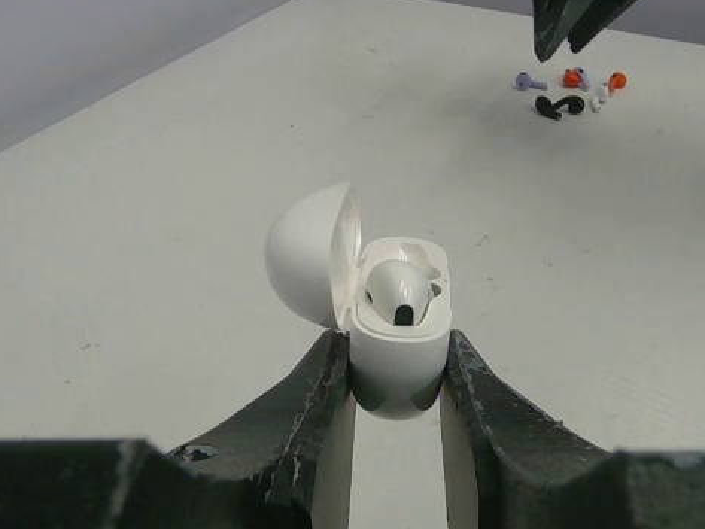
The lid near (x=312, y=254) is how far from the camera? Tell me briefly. Relative to the camera, the lid near (x=312, y=254) sits at a depth of 119 mm.
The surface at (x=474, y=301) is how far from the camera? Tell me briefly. Relative to the camera, the surface at (x=474, y=301) sits at a depth of 372 mm.
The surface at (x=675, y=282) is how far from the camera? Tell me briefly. Relative to the camera, the surface at (x=675, y=282) sits at a depth of 363 mm.
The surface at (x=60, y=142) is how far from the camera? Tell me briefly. Relative to the camera, the surface at (x=60, y=142) sits at a depth of 592 mm.
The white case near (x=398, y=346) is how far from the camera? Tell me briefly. Relative to the camera, the white case near (x=398, y=346) sits at a depth of 110 mm.
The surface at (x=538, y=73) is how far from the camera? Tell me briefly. Relative to the camera, the surface at (x=538, y=73) sits at a depth of 589 mm.
